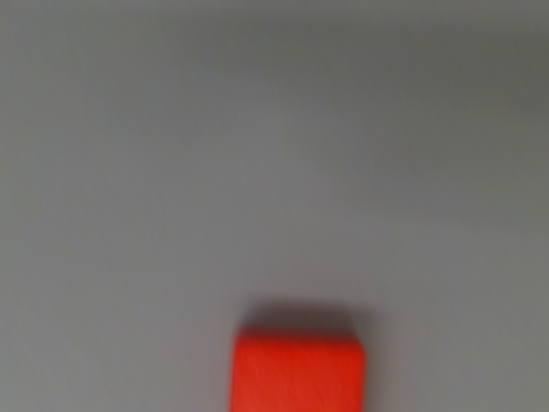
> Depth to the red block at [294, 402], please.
25.5cm from the camera.
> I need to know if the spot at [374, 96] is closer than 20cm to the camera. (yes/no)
no
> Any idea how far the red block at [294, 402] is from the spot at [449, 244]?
Approximately 7.8cm.
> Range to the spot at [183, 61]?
Looks like 27.3cm.
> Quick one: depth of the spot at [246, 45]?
Around 27.2cm.
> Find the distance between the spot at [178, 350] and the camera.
Looks like 27.6cm.
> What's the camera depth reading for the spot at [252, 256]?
Maybe 27.5cm.
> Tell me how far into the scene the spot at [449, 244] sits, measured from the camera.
It's roughly 27.4cm from the lens.
